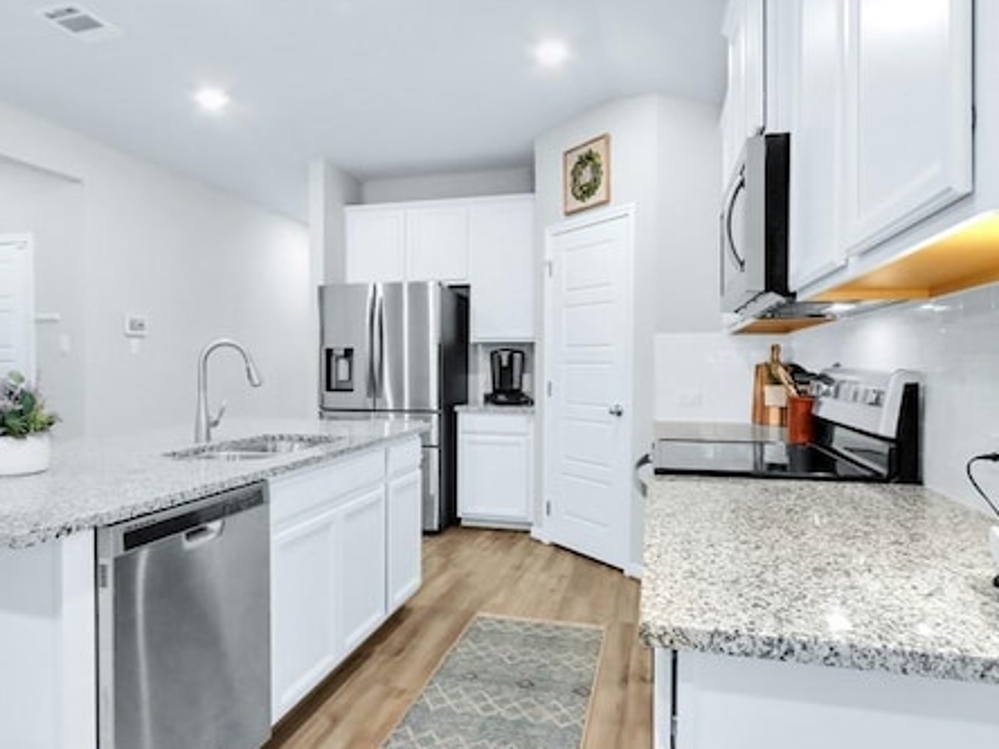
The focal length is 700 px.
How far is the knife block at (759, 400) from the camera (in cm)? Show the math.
Opposite edges: (767, 362), (764, 425)
Actual size: about 28.5 cm
Size in the image = sqrt((767 - 764)^2 + (425 - 362)^2) = 63 px
Distance from the camera = focal length * actual size / size in the image = 700 * 28.5 / 63 = 316.7 cm
